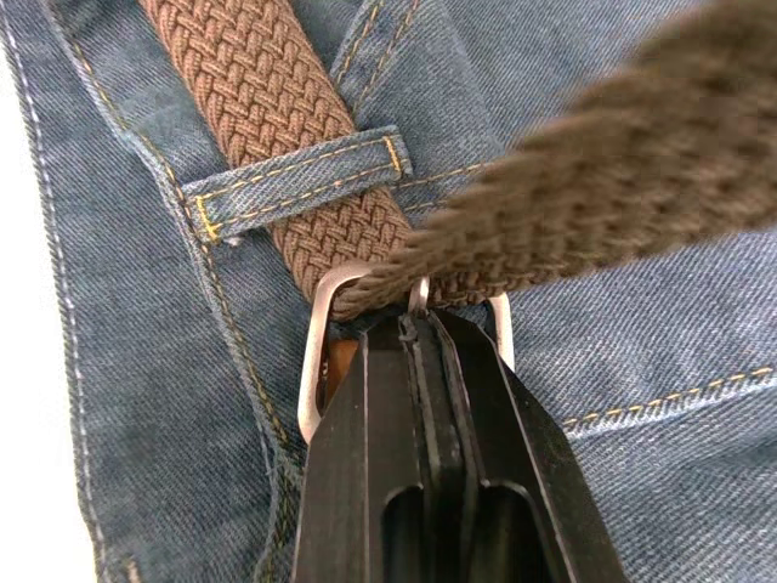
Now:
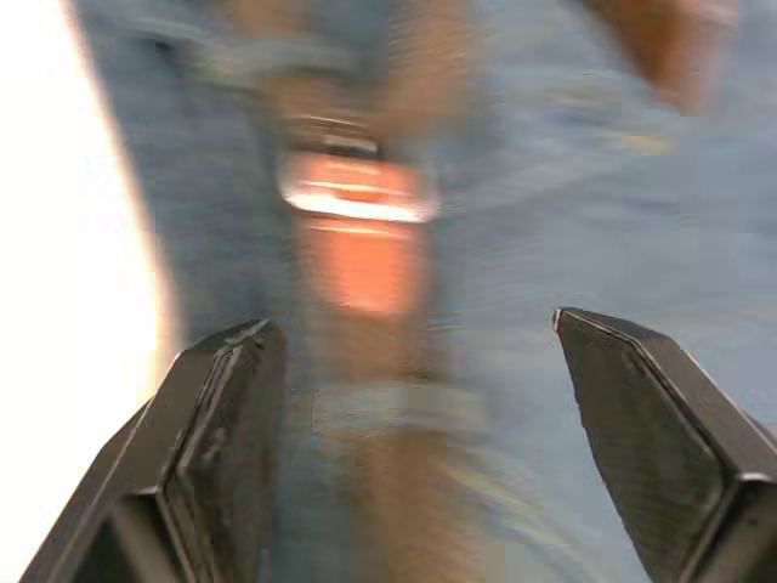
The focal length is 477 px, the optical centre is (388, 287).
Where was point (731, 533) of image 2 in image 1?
on the gripper
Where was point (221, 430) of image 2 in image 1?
on the gripper
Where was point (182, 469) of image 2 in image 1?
on the gripper
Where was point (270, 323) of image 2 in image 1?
on the gripper
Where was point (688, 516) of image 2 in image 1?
on the gripper
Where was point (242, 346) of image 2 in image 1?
on the gripper
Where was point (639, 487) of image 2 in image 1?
on the gripper
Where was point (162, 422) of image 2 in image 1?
on the gripper
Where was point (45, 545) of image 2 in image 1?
on the gripper
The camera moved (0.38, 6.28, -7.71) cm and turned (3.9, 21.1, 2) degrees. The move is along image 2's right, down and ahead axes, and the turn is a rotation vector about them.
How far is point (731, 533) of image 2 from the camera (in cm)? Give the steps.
In image 1: it moves with the camera, so can't triangulate
Estimated depth ≈ 5.8 cm
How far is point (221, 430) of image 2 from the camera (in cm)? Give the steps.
In image 1: it moves with the camera, so can't triangulate
Estimated depth ≈ 6.4 cm
